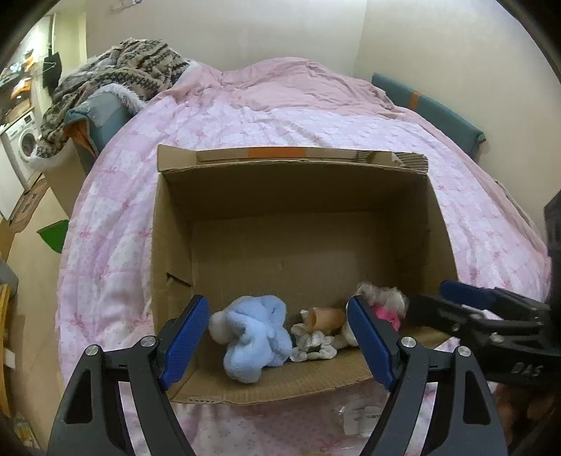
Is the camera closer to the pink quilt at 281,119 than to the spot at 227,61? (yes/no) Yes
How far away does the spot at 170,153 sit from the point where this was shot? 0.183 meters
the camera and the spot at 423,87 less than 0.6 meters apart? (yes/no) No
